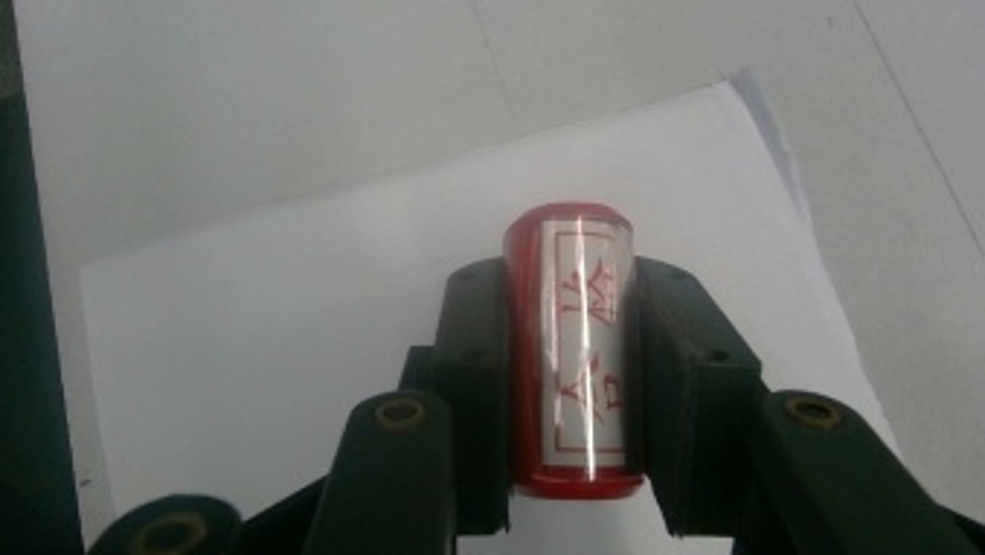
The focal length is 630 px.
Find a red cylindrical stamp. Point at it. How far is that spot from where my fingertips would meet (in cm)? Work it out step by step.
Where the fingertips would meet: at (560, 315), depth ~ 11.2 cm
Red cylindrical stamp: at (568, 254), depth ~ 9.6 cm
Ahead = object depth - fingertip depth = 9.6 - 11.2 = -1.6 cm
Right of the fingertips ~ 0.0 cm
Down from the fingertips ~ -1.0 cm
Total distance = sqrt(ahead**2 + right**2 + down**2) = sqrt((-1.6)**2 + 0.0**2 + (-1.0)**2) = 1.9 cm
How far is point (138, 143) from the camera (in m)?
0.142
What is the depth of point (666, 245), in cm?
13.7
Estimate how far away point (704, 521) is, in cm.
7.7
